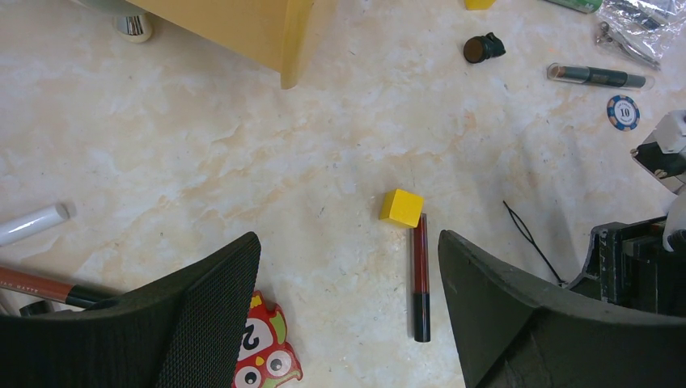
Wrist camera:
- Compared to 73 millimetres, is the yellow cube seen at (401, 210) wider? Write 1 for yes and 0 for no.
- 0
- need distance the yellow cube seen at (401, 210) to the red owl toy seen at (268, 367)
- ~150 millimetres
